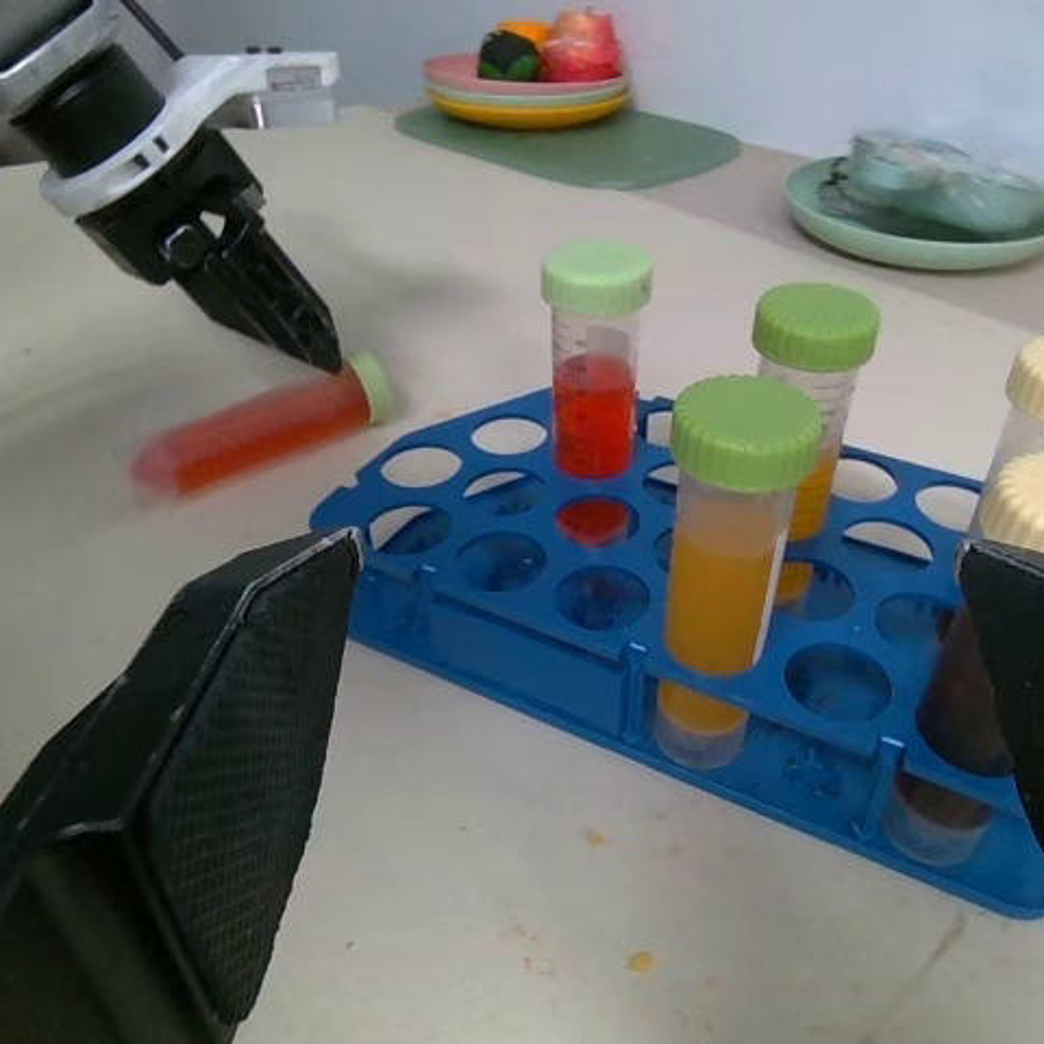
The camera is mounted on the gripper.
Please provide the camera-relative position of the red-liquid test tube as an (x, y, z) triple in cm, using the convention x right, y up, z backward.
(-12.7, 4.4, -38.0)

